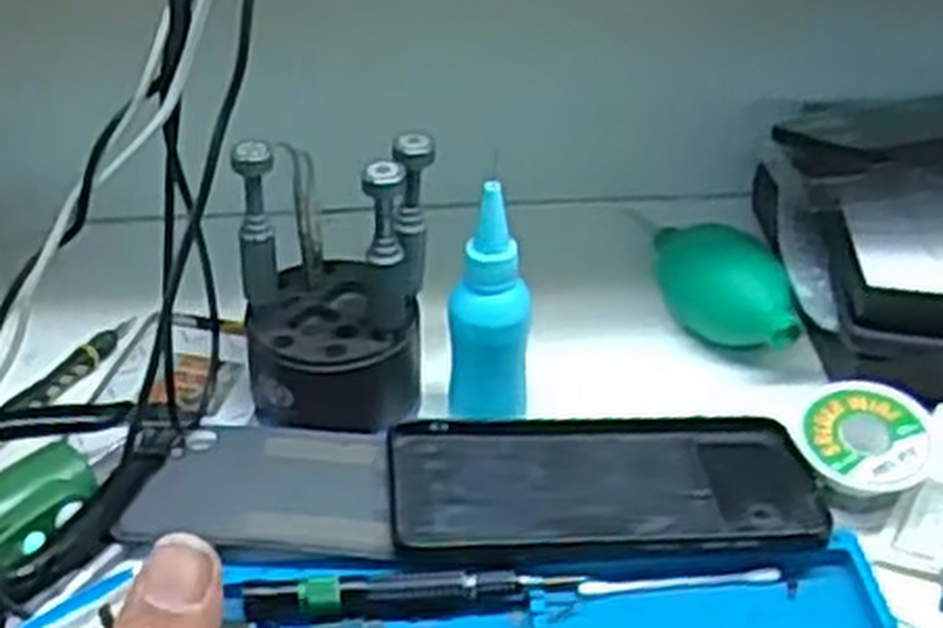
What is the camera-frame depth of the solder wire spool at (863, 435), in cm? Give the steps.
Edge pixels: (795, 436), (931, 436)
Real size across the line of sight ≈ 5.5 cm
Size in pixels = 931 - 795 = 136 px
Focal length ≈ 1270 px
Depth = focal length · real size / size in pixels = 1270 · 5.5 / 136 = 51.4 cm
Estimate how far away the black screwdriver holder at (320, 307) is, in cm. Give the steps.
Edge pixels: (300, 151), (300, 427)
Real size across the line of sight ≈ 11.9 cm
Size in pixels = 427 - 151 = 276 px
Depth = focal length · real size / size in pixels = 1270 · 11.9 / 276 = 54.8 cm
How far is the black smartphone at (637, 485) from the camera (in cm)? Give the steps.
Edge pixels: (388, 488), (817, 482)
Real size across the line of sight ≈ 17.7 cm
Size in pixels = √((817 - 388)² + (488 - 482)²) = 429 px
Depth = focal length · real size / size in pixels = 1270 · 17.7 / 429 = 52.4 cm
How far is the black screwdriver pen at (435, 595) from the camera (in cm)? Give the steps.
Edge pixels: (238, 595), (589, 580)
Real size across the line of sight ≈ 13.5 cm
Size in pixels = √((589 - 238)² + (595 - 580)²) = 351 px
Depth = focal length · real size / size in pixels = 1270 · 13.5 / 351 = 48.8 cm
